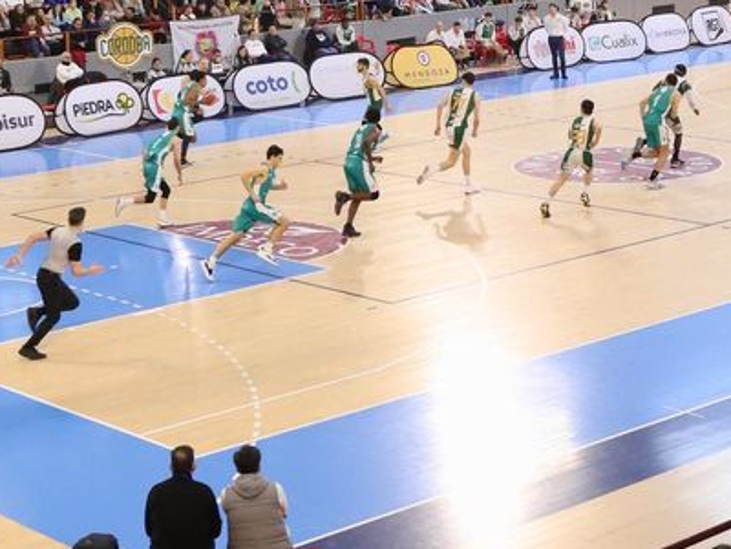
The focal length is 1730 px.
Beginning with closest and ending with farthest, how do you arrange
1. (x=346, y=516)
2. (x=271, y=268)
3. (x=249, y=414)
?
1. (x=346, y=516)
2. (x=249, y=414)
3. (x=271, y=268)

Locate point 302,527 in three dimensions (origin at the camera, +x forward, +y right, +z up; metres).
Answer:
(12.74, -0.45, -1.84)

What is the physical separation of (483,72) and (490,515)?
25.9 meters

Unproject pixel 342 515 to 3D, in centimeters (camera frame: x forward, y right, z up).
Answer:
(1291, -16, -178)

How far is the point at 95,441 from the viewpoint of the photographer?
14853 mm

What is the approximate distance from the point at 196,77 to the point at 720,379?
563 inches

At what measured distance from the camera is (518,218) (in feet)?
74.9

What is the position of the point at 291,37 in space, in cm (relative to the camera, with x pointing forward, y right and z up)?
(3706, -158, 508)

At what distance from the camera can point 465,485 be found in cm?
1336

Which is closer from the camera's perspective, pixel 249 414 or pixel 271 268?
pixel 249 414

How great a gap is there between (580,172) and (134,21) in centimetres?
1276

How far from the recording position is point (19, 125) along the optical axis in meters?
30.1

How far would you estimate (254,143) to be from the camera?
30.0 m

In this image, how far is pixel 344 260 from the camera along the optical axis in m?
21.0

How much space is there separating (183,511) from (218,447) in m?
3.31

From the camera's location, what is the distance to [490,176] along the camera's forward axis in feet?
84.8

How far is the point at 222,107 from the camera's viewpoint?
3303 centimetres

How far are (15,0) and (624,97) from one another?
11973mm

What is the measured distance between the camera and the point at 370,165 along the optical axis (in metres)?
22.3

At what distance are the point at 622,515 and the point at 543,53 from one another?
26.4m

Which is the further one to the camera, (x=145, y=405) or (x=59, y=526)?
(x=145, y=405)

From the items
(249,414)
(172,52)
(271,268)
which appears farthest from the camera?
(172,52)

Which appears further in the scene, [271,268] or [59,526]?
[271,268]
